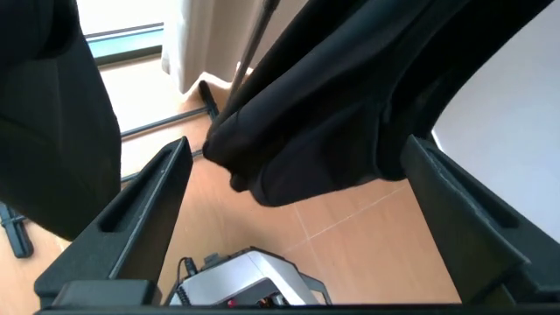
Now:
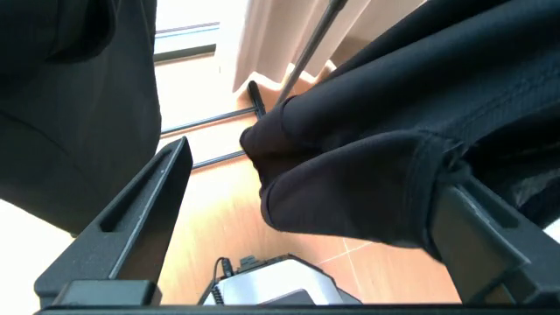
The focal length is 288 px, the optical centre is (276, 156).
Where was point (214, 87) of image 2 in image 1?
[164, 89]
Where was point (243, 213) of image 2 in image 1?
[204, 214]
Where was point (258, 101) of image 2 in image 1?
[210, 101]
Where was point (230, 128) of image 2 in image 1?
[187, 128]
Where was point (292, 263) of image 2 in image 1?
[255, 255]
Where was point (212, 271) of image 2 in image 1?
[175, 272]
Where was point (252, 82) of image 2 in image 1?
[202, 82]
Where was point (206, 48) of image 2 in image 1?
[151, 50]
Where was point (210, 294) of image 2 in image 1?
[175, 294]
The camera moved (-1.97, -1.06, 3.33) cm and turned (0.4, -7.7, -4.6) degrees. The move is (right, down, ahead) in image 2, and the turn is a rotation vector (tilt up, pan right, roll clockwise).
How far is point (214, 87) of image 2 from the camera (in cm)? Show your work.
Same point in image 1: (164, 89)
Lens distortion: small
Corrected for the turn = (164, 89) rotated by (-0.4, 7.7, 4.6) degrees = (212, 87)
Shift in x = 212 - 214 = -2 px, too small to triangulate
Estimated depth ~ 119.1 cm
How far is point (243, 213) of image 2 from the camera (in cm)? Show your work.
Same point in image 1: (204, 214)
Lens distortion: small
Corrected for the turn = (204, 214) rotated by (-0.4, 7.7, 4.6) degrees = (240, 210)
Shift in x = 240 - 243 = -3 px, too small to triangulate
Estimated depth ~ 109.5 cm
